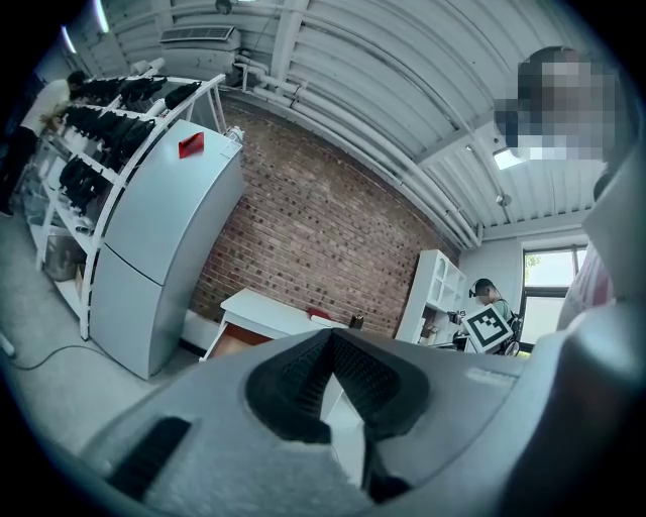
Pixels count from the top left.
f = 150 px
the spot at pixel (357, 172) z-depth:
5 ft
which nearer the spot at pixel (252, 197) or the spot at pixel (343, 195):
The spot at pixel (252, 197)
camera proximity the spot at pixel (468, 229) vs the spot at pixel (189, 233):
The spot at pixel (189, 233)
the spot at pixel (347, 178) behind the spot at pixel (207, 212) (depth):
3 ft
3D distance between the spot at pixel (343, 195) and the spot at pixel (189, 233):
5 ft
